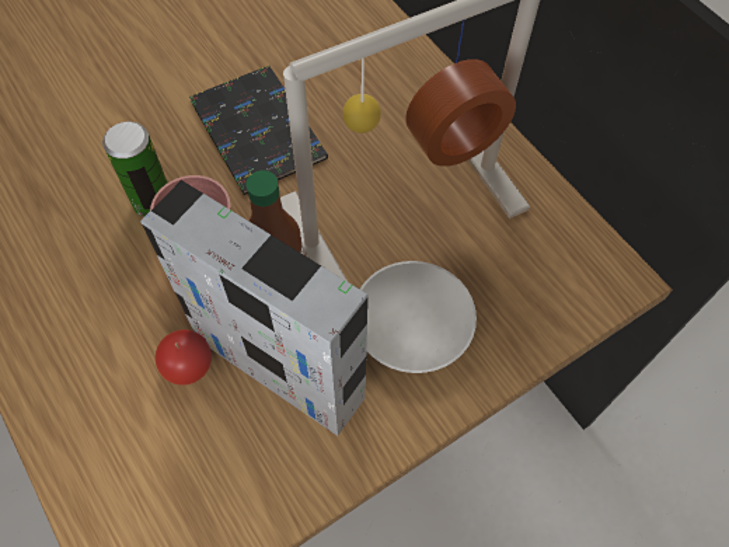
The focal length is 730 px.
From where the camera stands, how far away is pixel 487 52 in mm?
1279

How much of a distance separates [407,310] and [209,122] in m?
0.388

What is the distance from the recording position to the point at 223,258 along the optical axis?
61.7cm

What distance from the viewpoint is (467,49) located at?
132.8 cm

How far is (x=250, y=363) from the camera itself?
797 millimetres

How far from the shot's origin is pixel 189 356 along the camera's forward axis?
2.616ft

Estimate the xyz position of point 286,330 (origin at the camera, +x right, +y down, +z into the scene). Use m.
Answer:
(-0.066, 0.048, 0.623)

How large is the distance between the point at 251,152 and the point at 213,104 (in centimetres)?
10.2

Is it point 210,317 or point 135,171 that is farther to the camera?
point 135,171

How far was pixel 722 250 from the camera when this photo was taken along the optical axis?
1026 mm

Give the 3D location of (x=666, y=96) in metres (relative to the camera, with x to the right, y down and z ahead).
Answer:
(0.398, -0.234, 0.974)

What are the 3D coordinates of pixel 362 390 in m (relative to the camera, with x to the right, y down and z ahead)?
(-0.002, 0.127, 0.795)

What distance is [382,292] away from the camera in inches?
34.86

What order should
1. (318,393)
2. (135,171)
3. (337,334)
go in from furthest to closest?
(135,171) → (318,393) → (337,334)

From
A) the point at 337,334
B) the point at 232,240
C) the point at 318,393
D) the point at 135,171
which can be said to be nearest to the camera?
the point at 337,334

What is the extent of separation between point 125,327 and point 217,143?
28.3 centimetres

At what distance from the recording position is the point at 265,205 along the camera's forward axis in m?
0.699

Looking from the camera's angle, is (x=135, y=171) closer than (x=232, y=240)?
No

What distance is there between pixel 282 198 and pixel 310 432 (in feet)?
1.016

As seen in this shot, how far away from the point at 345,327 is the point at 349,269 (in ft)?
1.050

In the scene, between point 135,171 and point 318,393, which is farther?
point 135,171

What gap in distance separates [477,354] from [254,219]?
0.312 meters

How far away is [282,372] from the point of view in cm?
74.1
